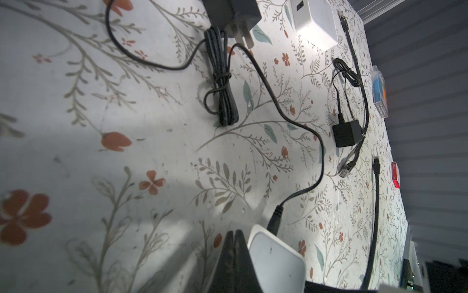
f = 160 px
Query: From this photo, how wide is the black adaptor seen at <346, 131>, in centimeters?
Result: 3.4 cm, roughly.
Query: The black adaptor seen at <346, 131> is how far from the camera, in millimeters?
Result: Approximately 252 mm.
